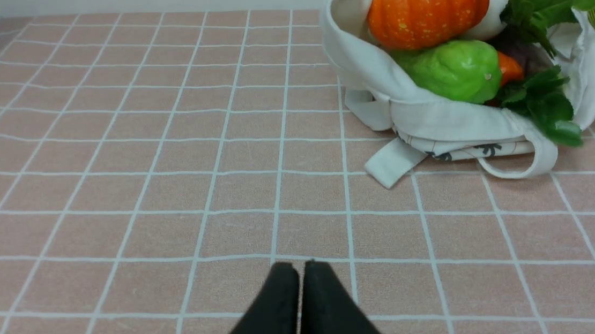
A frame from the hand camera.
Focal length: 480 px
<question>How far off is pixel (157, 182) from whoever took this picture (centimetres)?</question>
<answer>Roughly 34.8 cm.</answer>
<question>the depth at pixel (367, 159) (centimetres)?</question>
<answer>Somewhere near 36.2 cm.</answer>
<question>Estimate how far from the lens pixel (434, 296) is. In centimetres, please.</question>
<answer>27.2 cm, roughly.</answer>
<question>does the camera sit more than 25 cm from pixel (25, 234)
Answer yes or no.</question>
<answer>yes</answer>
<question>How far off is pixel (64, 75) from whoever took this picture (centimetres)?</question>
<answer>That's 46.1 cm.</answer>
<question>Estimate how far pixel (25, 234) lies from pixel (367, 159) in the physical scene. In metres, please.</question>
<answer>About 0.240 m, straight-line.</answer>
